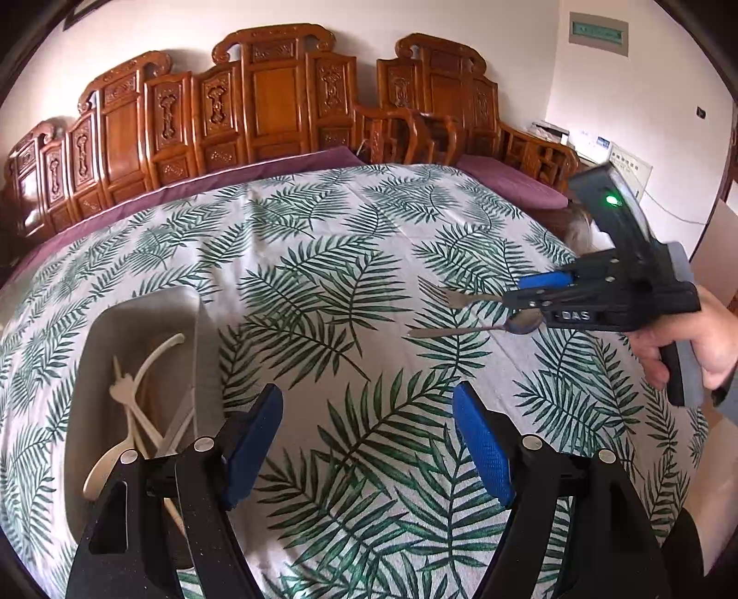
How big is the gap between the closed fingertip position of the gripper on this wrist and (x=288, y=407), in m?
0.090

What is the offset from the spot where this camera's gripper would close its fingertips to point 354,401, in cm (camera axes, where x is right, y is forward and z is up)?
(-1.0, 6.9, -2.9)

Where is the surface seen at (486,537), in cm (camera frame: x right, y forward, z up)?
(7.6, 12.8, -14.4)

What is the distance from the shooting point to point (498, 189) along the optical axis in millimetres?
822

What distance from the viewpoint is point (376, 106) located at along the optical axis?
1.023 m

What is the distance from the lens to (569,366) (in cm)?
22.6

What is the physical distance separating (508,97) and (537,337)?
1.707 meters

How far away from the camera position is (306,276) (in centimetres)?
29.0

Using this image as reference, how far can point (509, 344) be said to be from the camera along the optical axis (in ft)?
0.799

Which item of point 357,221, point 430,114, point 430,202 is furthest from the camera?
point 430,114

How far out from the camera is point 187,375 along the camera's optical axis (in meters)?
0.197

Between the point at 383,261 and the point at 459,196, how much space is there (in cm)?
28.2

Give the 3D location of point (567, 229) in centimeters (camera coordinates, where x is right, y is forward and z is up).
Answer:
(90.7, 102.5, 38.5)

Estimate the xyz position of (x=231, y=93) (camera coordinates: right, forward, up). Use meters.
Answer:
(-0.548, 0.778, 0.884)

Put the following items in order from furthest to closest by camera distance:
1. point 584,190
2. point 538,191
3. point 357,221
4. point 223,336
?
1. point 538,191
2. point 357,221
3. point 223,336
4. point 584,190

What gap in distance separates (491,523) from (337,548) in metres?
0.099

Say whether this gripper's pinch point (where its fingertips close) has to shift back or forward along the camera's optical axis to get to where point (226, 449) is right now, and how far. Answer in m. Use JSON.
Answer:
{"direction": "back", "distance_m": 0.059}

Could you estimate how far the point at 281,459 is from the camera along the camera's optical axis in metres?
0.164

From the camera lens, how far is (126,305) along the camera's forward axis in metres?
0.182

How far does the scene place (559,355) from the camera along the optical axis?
9.27 inches

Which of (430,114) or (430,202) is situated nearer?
(430,202)

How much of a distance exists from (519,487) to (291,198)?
0.481 m

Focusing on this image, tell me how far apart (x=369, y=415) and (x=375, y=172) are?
20.11 inches

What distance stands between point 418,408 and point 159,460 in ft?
0.558

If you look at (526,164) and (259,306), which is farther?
(526,164)

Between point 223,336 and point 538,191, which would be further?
point 538,191

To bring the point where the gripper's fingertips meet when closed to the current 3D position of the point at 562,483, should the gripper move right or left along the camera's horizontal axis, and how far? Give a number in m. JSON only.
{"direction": "right", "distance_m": 0.058}
